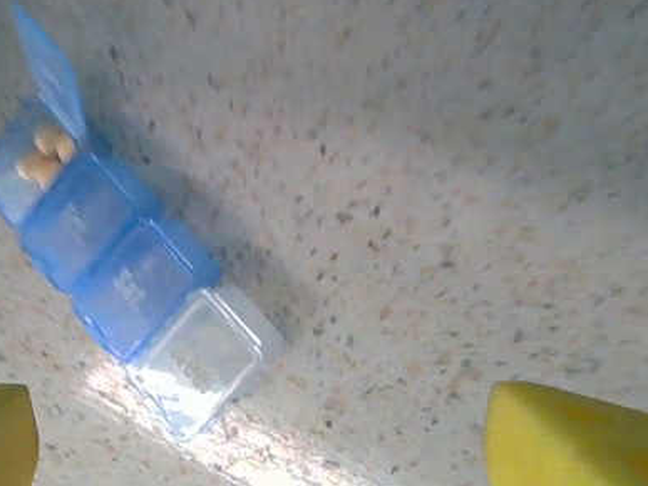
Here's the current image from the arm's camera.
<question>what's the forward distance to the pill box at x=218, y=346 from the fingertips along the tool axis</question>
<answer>The fingertips would draw even with the pill box at x=218, y=346 after a forward move of 7.6cm.</answer>
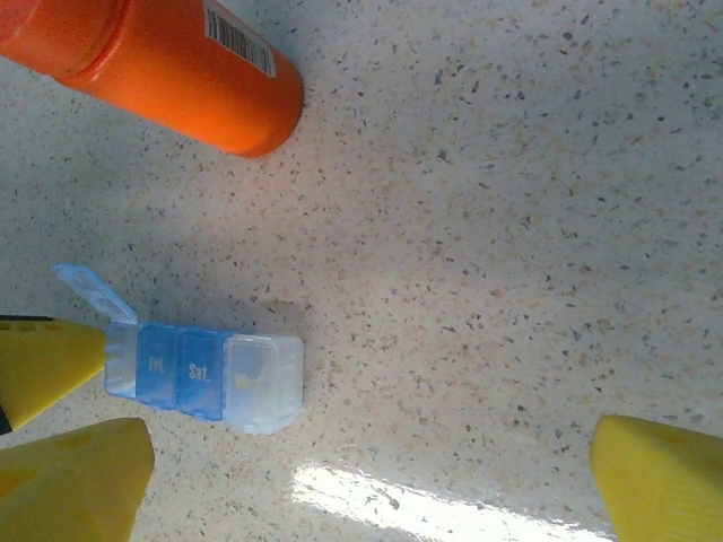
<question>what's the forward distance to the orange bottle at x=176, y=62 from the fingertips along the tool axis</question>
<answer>The fingertips would draw even with the orange bottle at x=176, y=62 after a forward move of 9.3cm.</answer>
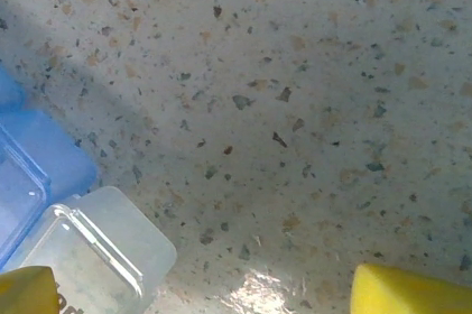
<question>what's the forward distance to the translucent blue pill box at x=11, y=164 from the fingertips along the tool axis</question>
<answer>The fingertips would draw even with the translucent blue pill box at x=11, y=164 after a forward move of 1.6cm.</answer>
